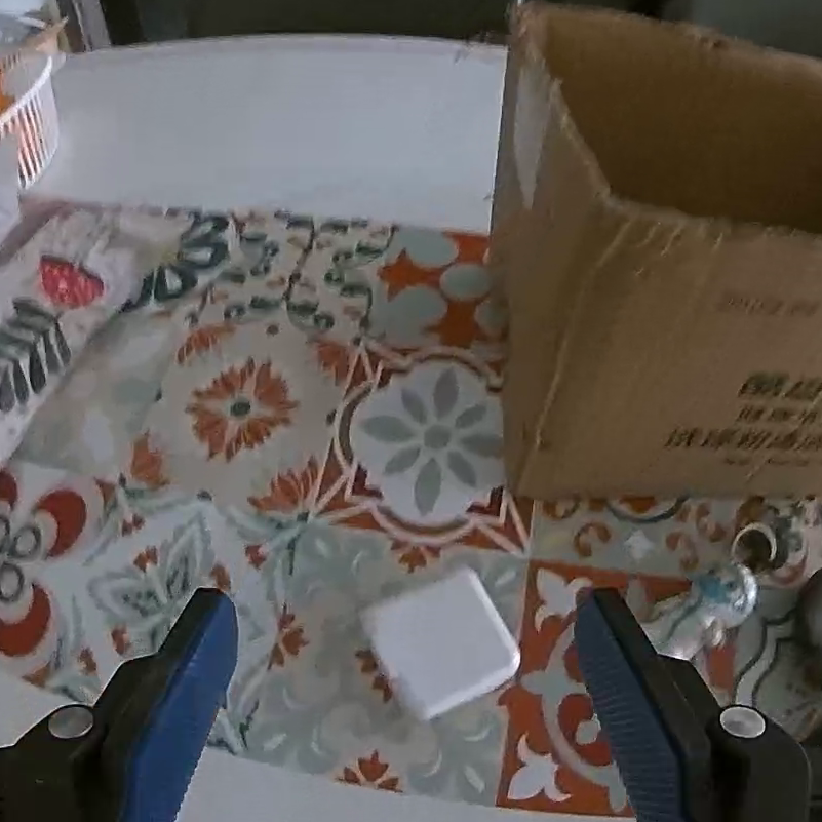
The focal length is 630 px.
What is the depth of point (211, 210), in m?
0.373
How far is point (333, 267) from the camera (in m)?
0.342
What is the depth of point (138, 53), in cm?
53.4
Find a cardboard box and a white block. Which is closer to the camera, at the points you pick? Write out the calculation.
Cardboard box: pixel (762, 279), depth ≈ 14.4 cm
White block: pixel (443, 640), depth ≈ 20.5 cm
Comparison: 14.4 < 20.5
Answer: cardboard box
